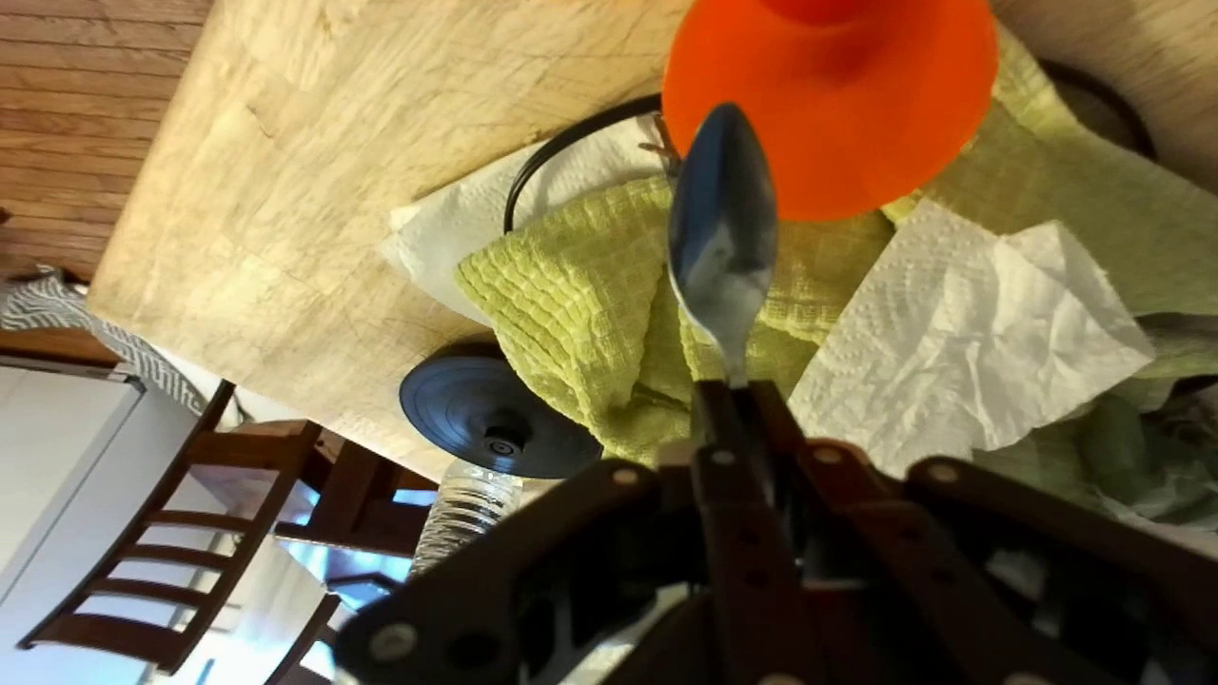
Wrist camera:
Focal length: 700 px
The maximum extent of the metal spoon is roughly six centimetres.
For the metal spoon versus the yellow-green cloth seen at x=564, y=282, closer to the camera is the metal spoon.
